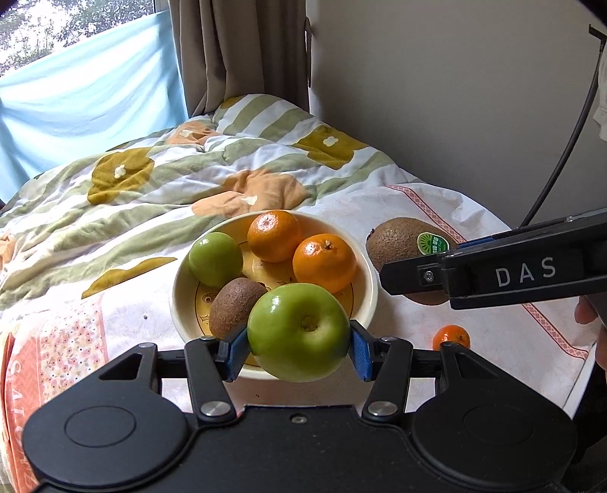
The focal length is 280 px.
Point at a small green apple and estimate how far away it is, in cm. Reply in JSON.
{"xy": [215, 259], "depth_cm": 26.3}
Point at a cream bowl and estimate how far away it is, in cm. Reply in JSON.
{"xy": [367, 281], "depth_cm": 26.8}
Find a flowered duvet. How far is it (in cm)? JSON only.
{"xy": [171, 190], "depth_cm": 69.8}
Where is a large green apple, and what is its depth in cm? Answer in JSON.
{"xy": [299, 332], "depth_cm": 11.8}
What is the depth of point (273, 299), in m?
0.13
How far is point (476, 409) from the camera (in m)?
0.05
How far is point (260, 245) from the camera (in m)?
0.29
